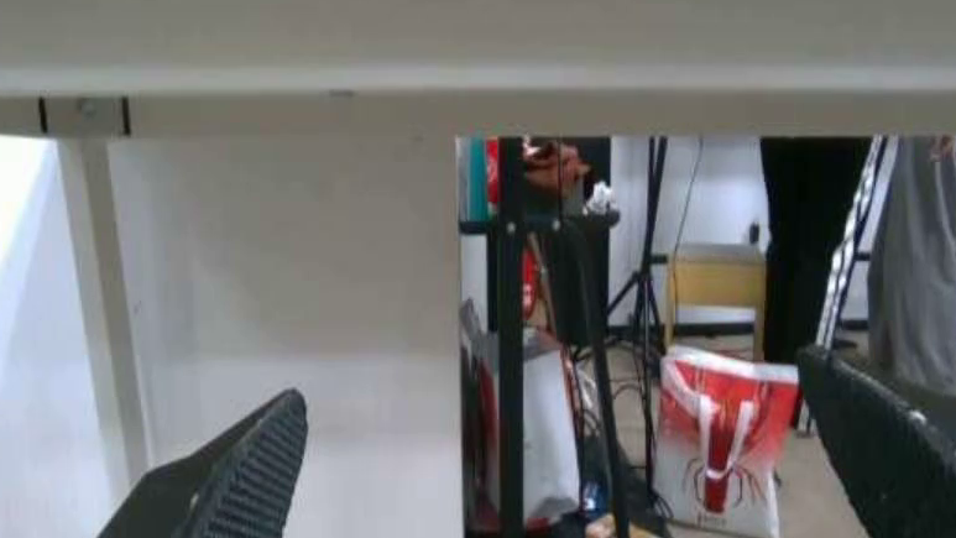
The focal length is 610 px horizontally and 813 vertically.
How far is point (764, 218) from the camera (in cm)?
296.5
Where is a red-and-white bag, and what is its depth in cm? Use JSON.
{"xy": [726, 406], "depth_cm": 135.1}
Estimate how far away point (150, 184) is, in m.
0.80
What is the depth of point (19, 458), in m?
0.86
